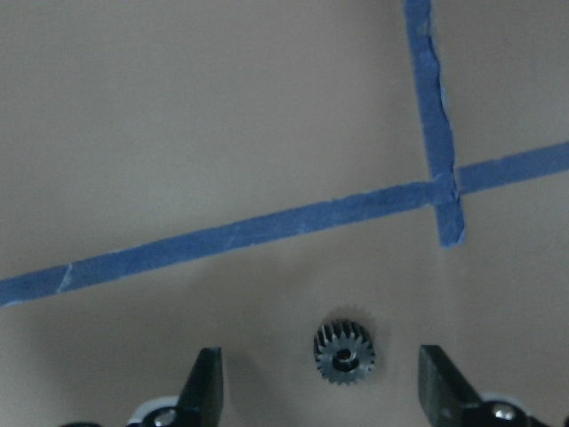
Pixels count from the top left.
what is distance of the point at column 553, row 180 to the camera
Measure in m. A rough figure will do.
0.15

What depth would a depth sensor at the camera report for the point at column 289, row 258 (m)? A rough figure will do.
0.16

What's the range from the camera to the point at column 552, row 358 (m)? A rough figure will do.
0.18

